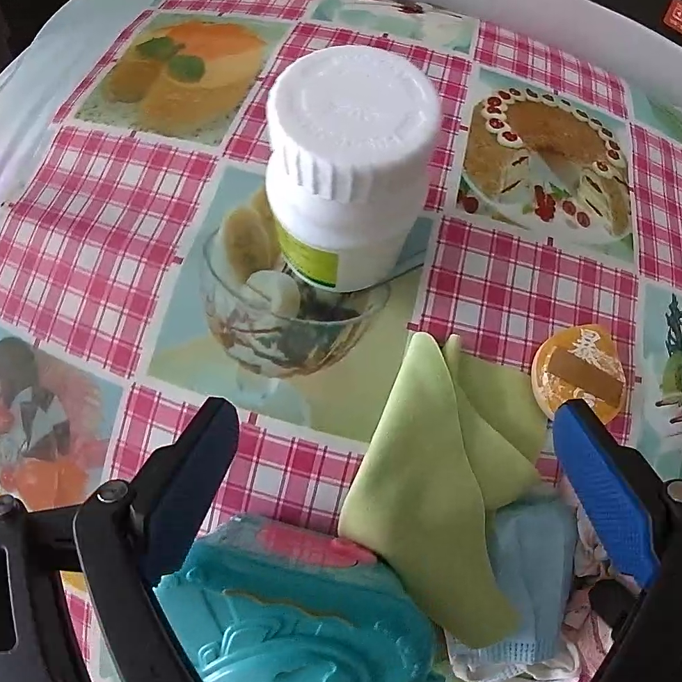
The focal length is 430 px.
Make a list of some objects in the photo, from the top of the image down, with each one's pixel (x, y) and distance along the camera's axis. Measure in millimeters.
1. white plastic bottle: [353, 131], 108 mm
2. green cloth: [455, 442], 163 mm
3. blue face mask: [532, 545], 150 mm

